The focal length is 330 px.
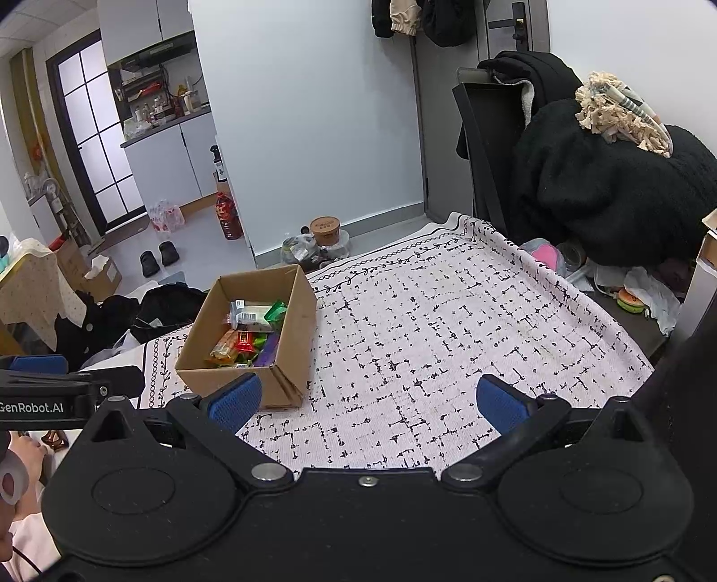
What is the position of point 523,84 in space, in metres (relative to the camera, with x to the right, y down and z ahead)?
(0.316, -0.428, 0.530)

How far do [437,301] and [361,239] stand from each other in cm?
118.7

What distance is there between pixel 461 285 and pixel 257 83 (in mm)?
1190

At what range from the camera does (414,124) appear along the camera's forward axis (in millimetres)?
1478

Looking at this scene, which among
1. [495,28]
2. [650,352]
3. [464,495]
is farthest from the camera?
[495,28]

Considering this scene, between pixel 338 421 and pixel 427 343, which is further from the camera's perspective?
pixel 427 343

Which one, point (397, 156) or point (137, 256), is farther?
point (137, 256)

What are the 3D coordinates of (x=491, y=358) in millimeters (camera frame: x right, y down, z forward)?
(168, 89, 430)

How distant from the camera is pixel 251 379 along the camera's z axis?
0.118m

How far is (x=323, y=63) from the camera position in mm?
1164

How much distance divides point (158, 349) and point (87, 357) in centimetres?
99.3

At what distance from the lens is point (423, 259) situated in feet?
2.031

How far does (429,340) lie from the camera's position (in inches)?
18.81

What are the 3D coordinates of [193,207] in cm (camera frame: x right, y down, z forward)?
(-138.2, -68.6, 233.6)

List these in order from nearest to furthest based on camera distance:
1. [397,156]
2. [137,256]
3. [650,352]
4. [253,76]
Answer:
[650,352] → [253,76] → [397,156] → [137,256]

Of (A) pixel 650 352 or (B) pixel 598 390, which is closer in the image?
(B) pixel 598 390

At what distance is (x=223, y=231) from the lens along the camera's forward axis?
6.407 ft

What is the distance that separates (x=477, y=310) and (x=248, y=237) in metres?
1.292

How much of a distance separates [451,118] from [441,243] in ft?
3.012

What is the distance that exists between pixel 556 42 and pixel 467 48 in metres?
0.421

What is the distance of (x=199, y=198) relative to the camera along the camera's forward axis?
2.339 metres

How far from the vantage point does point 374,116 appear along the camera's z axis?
1392 mm

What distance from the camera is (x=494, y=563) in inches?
1.32
